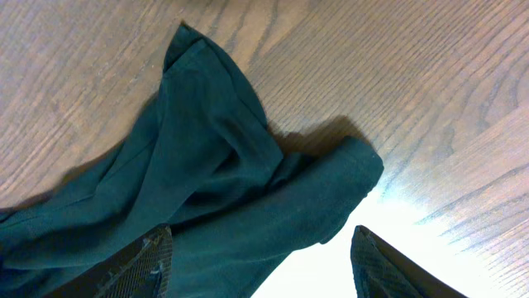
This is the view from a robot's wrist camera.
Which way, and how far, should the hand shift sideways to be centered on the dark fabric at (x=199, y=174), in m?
Around 0.055 meters to the left.
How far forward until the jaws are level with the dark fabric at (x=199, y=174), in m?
Looks like 0.131 meters.
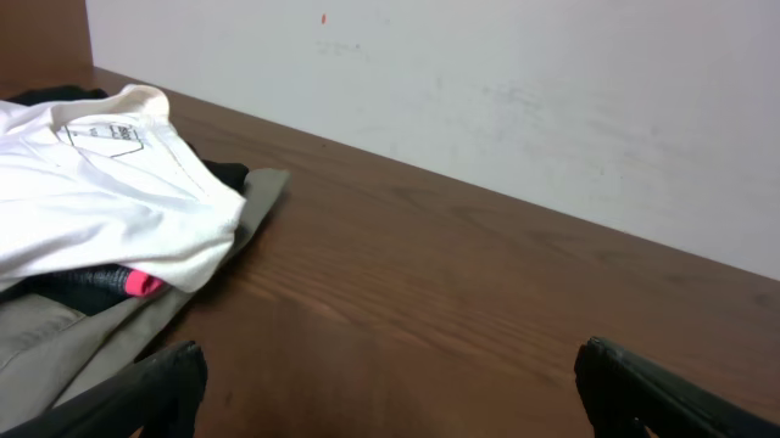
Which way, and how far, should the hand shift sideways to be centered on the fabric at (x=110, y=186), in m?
Around 0.174 meters to the left.
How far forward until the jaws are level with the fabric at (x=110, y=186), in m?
Looks like 0.155 meters.
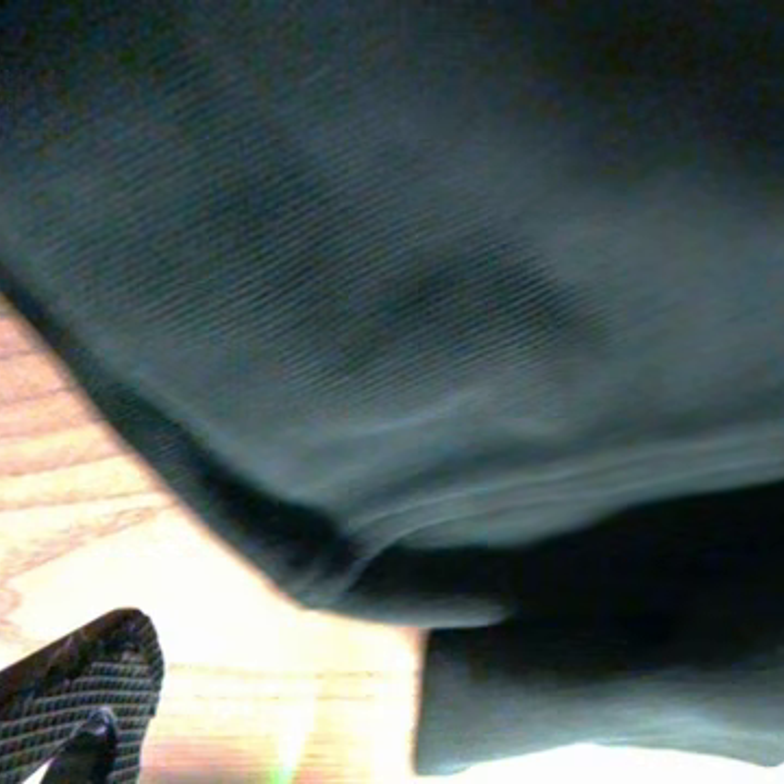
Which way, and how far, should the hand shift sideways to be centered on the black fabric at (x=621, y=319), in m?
Around 0.018 meters to the right.
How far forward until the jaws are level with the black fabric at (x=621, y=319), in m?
Looks like 0.019 meters.
